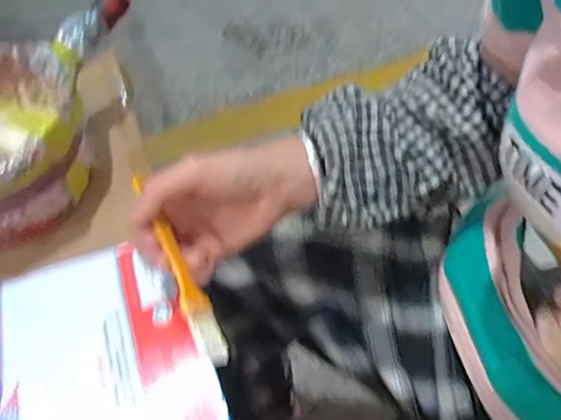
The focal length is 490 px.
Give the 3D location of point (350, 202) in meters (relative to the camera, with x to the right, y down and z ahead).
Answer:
(0.050, -0.005, 0.350)

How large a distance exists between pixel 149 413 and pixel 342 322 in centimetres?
18.9

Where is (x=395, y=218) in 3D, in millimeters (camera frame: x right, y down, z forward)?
(89, 7, 383)

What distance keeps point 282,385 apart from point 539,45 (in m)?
0.573

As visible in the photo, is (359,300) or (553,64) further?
(359,300)

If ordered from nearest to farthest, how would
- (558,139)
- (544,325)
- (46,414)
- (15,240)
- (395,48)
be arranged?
(558,139) < (544,325) < (46,414) < (15,240) < (395,48)

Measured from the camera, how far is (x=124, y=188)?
1.600 ft

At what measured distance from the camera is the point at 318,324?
46.0 centimetres

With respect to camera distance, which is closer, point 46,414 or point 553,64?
point 553,64

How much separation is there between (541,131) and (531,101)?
0.016 meters

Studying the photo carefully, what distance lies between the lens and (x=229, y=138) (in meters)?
1.754

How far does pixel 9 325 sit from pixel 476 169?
0.371 metres

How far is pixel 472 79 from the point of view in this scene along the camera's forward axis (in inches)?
13.99

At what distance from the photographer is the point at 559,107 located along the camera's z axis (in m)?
0.205

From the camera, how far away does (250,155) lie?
34.6 cm

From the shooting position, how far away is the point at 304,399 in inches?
40.64

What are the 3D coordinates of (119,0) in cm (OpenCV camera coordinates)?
(-15.8, -20.6, 48.3)

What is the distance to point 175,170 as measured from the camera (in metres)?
0.325

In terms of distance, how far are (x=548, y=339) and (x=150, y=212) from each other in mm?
262

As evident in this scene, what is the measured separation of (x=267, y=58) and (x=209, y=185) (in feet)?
5.799

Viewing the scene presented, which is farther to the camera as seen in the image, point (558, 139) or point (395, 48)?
point (395, 48)

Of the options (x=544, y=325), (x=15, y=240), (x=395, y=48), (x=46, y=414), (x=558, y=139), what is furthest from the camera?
(x=395, y=48)

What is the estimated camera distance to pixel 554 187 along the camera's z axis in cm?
21.2
